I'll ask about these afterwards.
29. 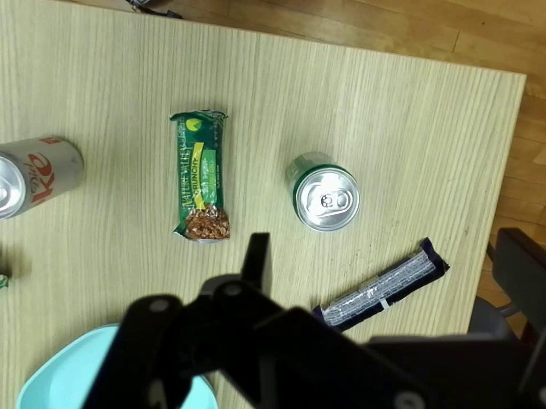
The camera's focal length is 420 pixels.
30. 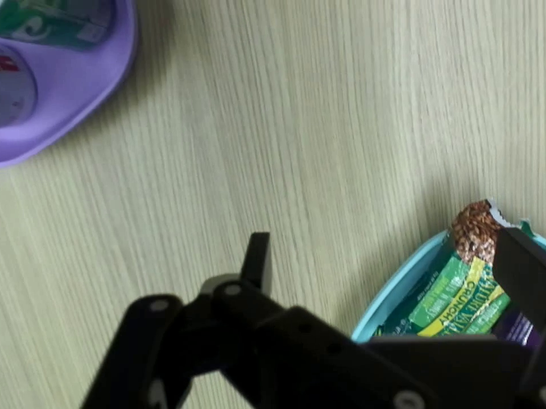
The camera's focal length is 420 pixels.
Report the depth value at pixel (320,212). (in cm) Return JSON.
{"result_cm": 30.5}
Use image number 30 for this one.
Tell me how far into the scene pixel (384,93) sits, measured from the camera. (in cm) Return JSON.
{"result_cm": 27.9}
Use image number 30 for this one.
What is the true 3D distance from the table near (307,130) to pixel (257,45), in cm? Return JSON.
{"result_cm": 6.5}
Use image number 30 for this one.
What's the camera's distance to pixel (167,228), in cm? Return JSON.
{"result_cm": 32.3}
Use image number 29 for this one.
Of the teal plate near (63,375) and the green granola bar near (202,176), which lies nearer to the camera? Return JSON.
{"result": "green granola bar"}
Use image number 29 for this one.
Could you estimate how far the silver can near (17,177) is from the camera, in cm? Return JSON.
{"result_cm": 32.3}
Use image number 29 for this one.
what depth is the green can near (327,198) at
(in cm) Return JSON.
{"result_cm": 32.9}
